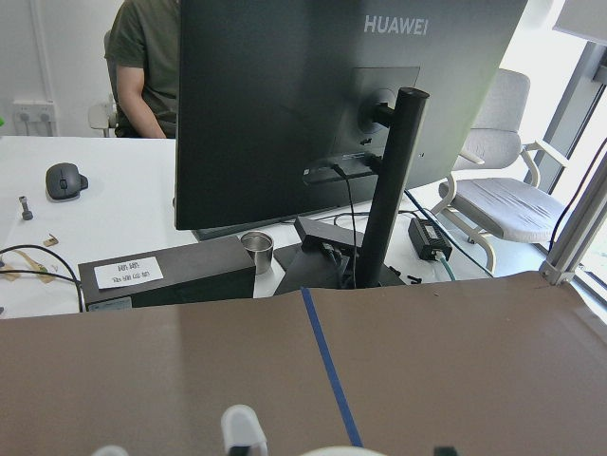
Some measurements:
Now determine: point (376, 77) or point (275, 438), which is farther from the camera?
point (376, 77)

Now determine: the monitor at (332, 105) or point (278, 41), which is farther from the camera?
the monitor at (332, 105)

Now determine: point (571, 112) or point (66, 360), which is farther from the camera?
point (571, 112)

For the log: distance between point (328, 271) and the monitor at (332, 105)?
260 mm

Estimate the true distance between point (66, 360) and point (278, 41).
388 mm

